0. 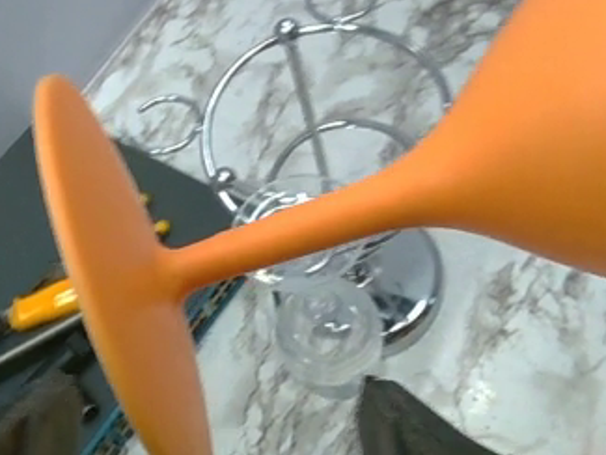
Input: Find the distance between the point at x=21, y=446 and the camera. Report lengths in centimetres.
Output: 10.7
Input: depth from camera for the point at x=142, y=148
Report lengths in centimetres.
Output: 77.2
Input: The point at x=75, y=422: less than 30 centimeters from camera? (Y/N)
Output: Y
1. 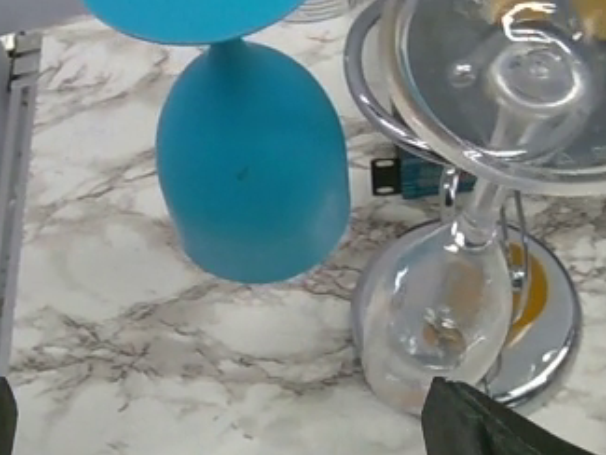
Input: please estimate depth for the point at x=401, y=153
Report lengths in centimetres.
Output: 51.8
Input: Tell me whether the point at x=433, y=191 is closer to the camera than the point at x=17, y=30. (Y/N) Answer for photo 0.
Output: Y
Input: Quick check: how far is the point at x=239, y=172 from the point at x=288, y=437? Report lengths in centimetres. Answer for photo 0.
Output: 27.6
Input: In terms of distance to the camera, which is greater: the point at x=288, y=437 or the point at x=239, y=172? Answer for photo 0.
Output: point at x=239, y=172
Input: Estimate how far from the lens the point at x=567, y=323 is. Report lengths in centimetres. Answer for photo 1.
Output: 46.7
